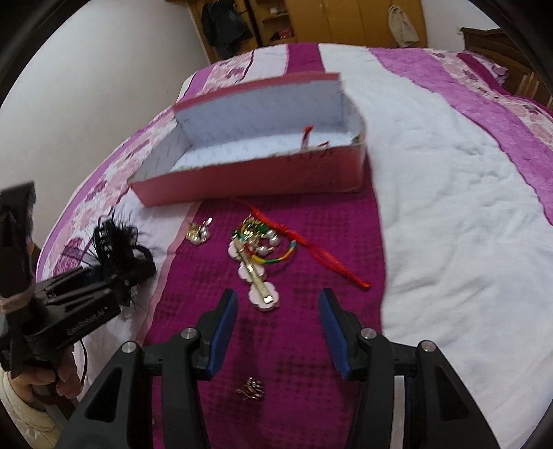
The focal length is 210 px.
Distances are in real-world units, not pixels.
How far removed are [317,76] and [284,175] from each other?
170mm

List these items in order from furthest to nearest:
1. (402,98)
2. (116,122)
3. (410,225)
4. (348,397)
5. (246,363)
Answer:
(116,122) > (402,98) > (410,225) > (246,363) > (348,397)

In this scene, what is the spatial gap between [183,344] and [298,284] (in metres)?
0.09

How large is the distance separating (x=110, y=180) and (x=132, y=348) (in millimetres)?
507

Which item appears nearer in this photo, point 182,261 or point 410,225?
point 410,225

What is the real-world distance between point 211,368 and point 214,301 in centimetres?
8.5

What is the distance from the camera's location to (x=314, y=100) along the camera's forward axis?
247mm

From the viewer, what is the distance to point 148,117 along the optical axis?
1564 millimetres

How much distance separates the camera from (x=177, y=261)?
17.5 cm

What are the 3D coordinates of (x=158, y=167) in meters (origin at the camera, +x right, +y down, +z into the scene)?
(-0.177, -0.108, 0.269)

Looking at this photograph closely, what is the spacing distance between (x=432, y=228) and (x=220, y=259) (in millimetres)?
173

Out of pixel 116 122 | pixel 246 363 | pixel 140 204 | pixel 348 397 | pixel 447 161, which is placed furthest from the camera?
pixel 116 122

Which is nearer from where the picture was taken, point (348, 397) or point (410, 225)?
point (348, 397)

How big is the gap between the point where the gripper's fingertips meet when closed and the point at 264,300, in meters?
0.009

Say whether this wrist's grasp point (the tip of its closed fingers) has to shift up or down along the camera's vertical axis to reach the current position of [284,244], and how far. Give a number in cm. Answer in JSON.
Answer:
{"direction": "up", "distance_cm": 3.3}

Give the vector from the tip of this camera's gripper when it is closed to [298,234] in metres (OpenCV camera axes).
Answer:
(0.016, -0.041, 0.033)

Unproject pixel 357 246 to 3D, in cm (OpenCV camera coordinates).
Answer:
(5.8, 0.4, 14.5)

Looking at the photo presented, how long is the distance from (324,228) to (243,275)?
0.07 m

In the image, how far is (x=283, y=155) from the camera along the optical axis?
0.16 meters

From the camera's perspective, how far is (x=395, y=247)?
0.445ft

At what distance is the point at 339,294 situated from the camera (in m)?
0.13

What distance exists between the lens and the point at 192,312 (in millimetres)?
144

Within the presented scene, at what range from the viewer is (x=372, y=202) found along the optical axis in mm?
166

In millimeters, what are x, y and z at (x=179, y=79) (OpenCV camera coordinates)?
(-1171, -1930, 1809)

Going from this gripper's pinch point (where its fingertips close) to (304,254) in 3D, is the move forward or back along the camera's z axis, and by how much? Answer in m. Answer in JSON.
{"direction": "forward", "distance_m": 0.023}

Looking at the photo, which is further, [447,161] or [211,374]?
[447,161]

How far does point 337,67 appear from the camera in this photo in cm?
63.6
